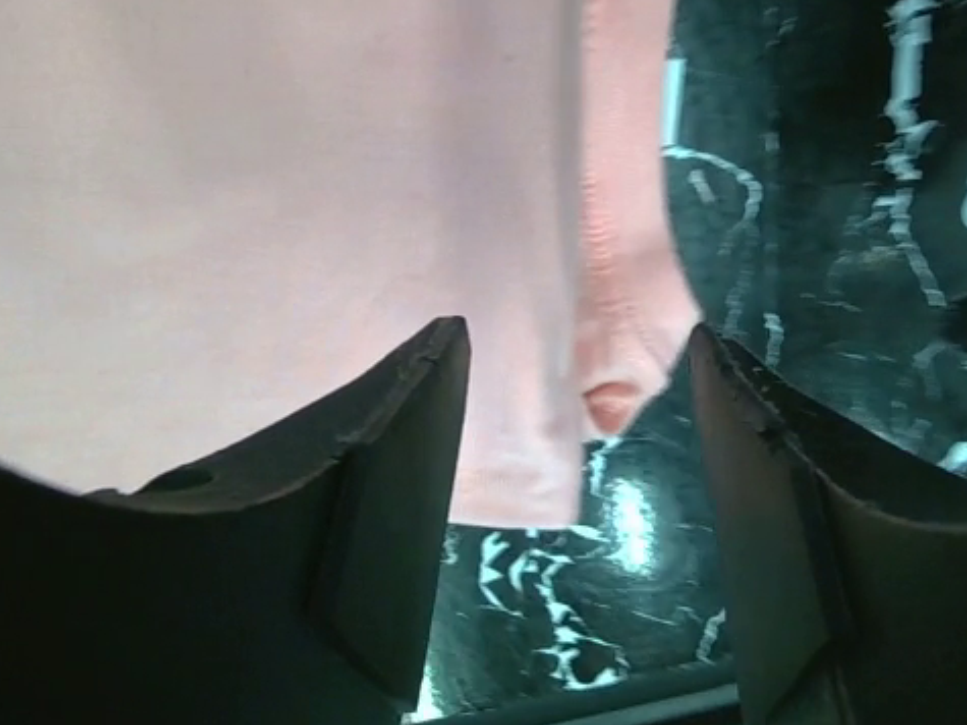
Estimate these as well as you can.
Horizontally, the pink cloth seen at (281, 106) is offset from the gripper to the left.
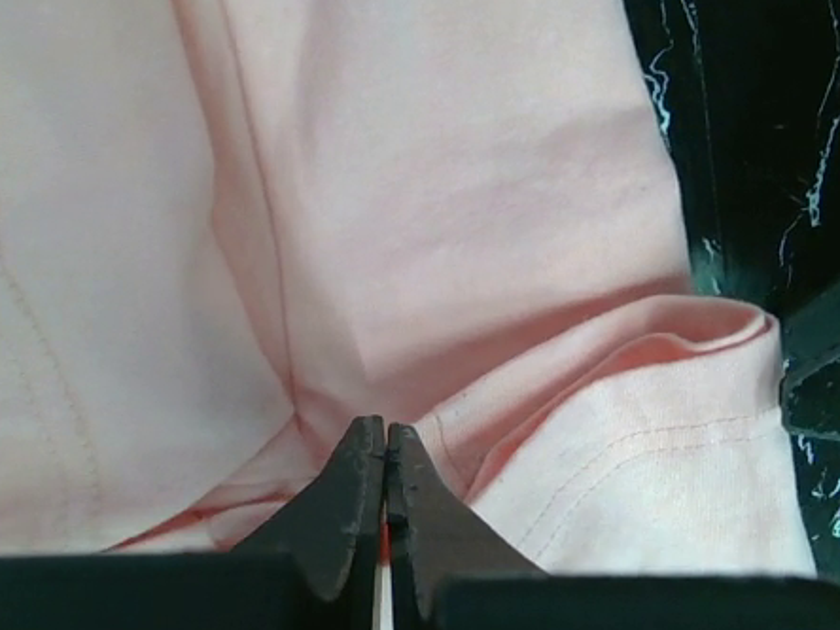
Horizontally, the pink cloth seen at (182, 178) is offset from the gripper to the left.
